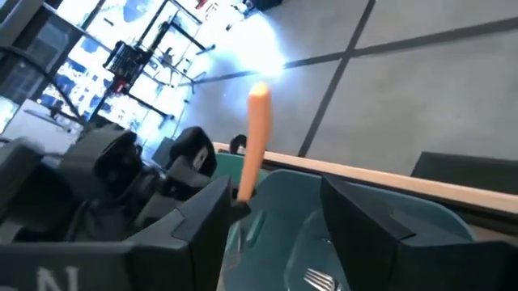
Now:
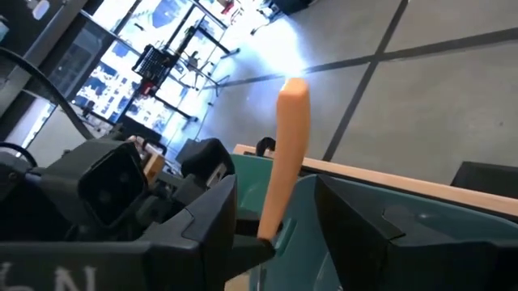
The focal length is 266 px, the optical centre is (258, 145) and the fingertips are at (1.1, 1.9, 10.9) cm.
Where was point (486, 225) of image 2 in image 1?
[426, 210]
